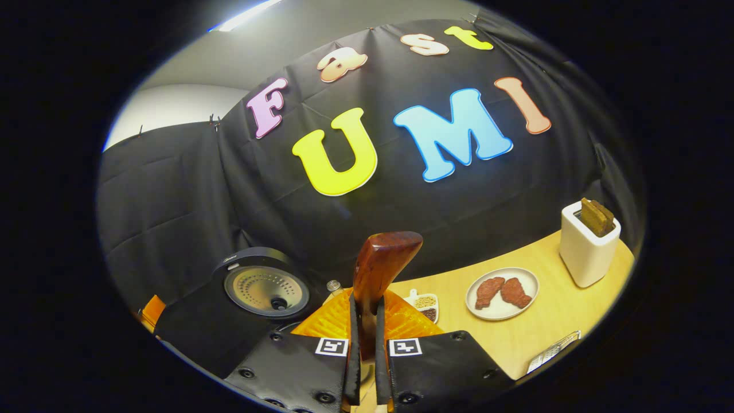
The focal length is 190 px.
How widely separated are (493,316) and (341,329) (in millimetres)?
448

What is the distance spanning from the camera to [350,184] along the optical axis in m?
0.658

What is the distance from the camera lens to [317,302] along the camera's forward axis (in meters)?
0.375

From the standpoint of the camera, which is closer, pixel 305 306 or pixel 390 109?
pixel 305 306

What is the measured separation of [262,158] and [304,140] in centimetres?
29.6

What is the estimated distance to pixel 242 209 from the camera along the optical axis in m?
0.887

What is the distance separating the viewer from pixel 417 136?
0.562 metres

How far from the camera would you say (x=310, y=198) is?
2.408 feet

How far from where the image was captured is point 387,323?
0.083m

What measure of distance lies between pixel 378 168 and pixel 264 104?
0.767m

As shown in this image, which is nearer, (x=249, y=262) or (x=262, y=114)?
(x=249, y=262)

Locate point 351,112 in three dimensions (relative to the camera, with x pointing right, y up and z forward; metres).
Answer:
(-0.058, 0.410, 0.597)

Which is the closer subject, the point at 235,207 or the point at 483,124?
the point at 483,124

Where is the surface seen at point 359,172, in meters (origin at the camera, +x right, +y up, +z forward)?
(-0.028, 0.150, 0.639)

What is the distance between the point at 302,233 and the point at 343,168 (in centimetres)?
37.9

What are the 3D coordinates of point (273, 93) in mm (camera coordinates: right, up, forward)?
(-492, 691, 678)

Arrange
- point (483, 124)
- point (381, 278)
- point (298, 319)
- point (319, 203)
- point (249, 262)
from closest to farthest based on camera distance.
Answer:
1. point (381, 278)
2. point (249, 262)
3. point (298, 319)
4. point (483, 124)
5. point (319, 203)

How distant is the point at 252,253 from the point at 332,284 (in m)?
0.269

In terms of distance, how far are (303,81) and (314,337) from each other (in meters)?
0.991

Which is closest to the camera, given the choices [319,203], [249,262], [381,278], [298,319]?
[381,278]

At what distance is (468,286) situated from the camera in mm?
461

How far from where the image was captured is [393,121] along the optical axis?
57.2 centimetres

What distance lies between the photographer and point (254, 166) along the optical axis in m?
0.810
